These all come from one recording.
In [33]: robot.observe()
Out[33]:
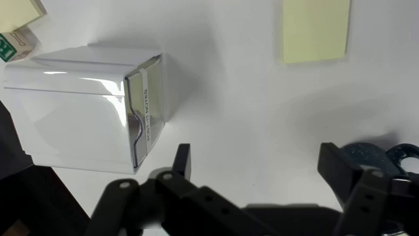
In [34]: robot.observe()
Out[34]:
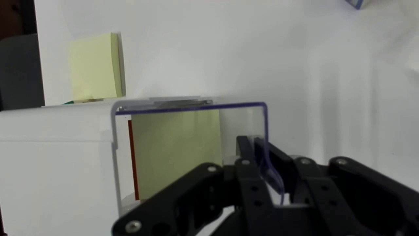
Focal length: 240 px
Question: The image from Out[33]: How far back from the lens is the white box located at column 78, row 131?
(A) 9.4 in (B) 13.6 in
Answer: (A)

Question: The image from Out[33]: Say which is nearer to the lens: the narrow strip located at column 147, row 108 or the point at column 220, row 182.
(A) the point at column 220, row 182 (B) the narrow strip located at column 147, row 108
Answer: (B)

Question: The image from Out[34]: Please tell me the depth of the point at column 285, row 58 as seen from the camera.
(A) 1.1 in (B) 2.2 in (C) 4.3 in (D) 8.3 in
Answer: (D)

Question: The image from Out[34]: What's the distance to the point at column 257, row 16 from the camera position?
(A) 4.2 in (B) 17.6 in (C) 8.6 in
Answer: (C)

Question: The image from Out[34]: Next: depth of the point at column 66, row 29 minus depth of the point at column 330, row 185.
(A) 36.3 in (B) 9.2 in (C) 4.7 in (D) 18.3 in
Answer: (B)

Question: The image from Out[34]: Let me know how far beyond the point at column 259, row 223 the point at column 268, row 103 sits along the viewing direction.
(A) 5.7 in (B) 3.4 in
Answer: (A)

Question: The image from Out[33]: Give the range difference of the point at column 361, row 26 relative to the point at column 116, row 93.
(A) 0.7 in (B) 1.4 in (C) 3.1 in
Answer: (C)

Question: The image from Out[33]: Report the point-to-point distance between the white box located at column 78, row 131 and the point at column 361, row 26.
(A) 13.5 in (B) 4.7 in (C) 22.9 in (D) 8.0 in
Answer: (A)

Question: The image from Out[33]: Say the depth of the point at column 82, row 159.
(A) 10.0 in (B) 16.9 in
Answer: (A)

